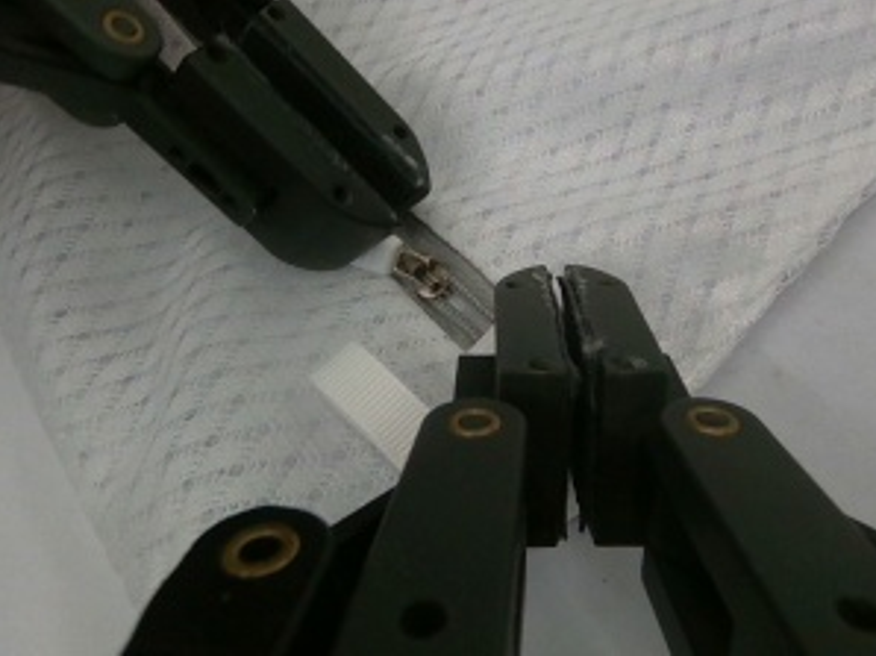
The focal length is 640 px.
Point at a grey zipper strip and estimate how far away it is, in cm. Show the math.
Location: (457, 307)
Edge pixels: (416, 302), (462, 256)
Size in pixels = √((462 - 416)² + (302 - 256)²) = 65 px
Real size ≈ 1.2 cm
Depth = focal length · real size / size in pixels = 640 · 1.2 / 65 = 11.8 cm
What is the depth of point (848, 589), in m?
0.046
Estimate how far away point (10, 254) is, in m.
0.141
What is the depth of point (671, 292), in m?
0.102
